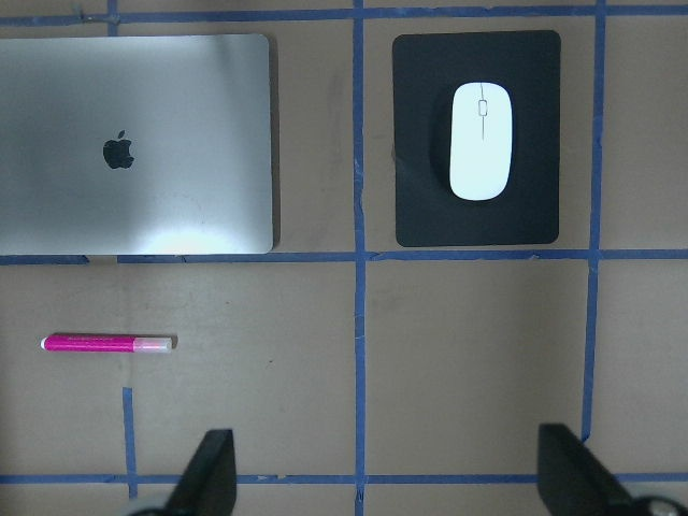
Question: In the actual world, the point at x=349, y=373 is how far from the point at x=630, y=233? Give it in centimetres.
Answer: Close to 32.1 centimetres.

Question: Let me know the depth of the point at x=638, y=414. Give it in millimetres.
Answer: Somewhere near 526 millimetres.

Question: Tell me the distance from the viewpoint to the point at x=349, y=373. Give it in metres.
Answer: I'd estimate 0.526 metres.

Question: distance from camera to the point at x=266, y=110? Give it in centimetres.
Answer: About 49.6 centimetres from the camera.

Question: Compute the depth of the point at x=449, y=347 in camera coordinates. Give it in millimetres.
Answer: The point at x=449, y=347 sits about 522 millimetres away.

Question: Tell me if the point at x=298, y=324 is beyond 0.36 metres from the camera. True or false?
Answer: true

